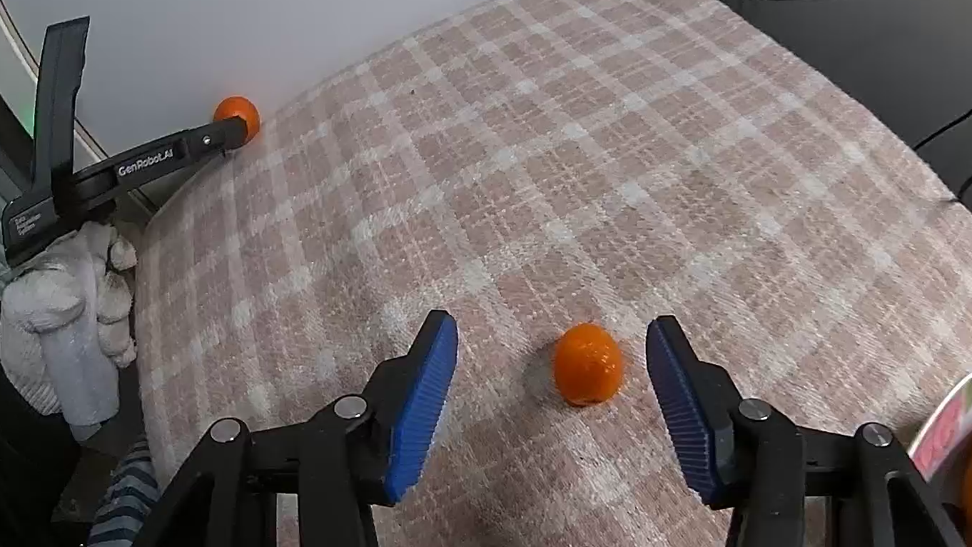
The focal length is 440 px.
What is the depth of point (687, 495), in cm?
12.3
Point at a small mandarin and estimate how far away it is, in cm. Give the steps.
Pixel: (587, 363)
Endpoints: (552, 370), (622, 358)
Apparent span = √((622 − 552)² + (370 − 358)²) = 71 px
Actual span ≈ 2.4 cm
Depth = focal length × actual span ÷ apparent span = 440 × 2.4 ÷ 71 = 14.9 cm
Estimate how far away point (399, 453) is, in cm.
6.6
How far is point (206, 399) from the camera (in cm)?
15.1
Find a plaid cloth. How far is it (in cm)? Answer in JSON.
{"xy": [616, 161], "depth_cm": 20.8}
